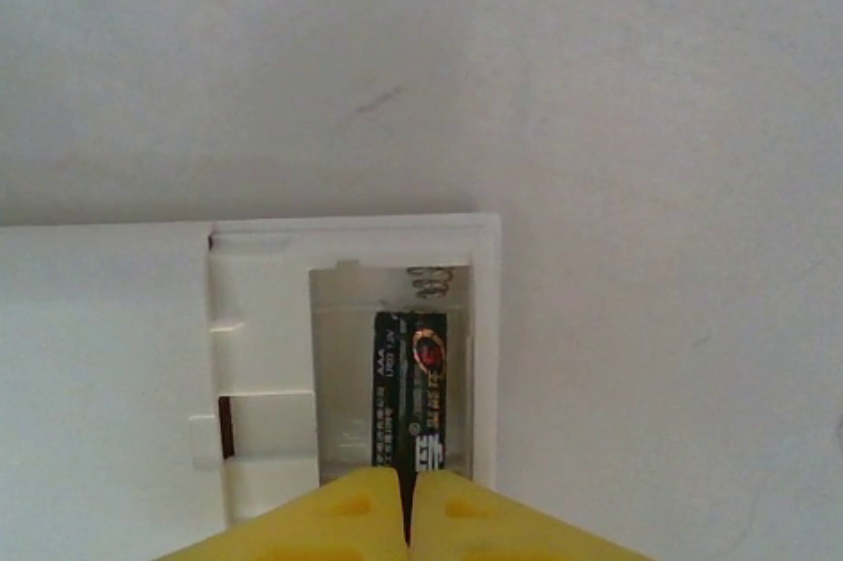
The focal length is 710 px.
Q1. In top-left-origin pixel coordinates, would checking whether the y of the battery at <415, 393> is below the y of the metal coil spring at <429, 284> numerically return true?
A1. no

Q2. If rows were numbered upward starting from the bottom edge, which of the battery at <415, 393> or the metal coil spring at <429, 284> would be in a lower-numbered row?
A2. the battery

